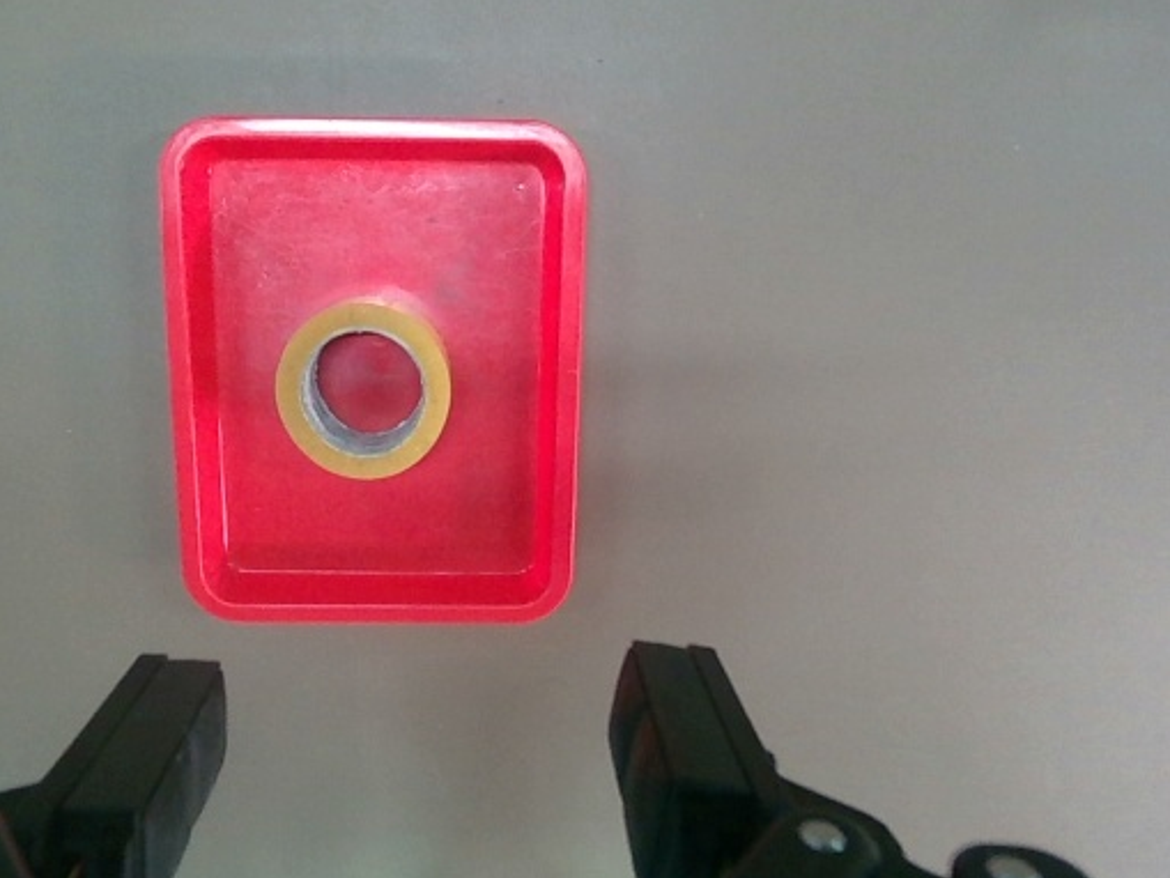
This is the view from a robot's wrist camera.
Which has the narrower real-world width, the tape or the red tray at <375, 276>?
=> The tape.
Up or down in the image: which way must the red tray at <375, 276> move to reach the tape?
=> Down.
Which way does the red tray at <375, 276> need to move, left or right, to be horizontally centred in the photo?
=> Right.
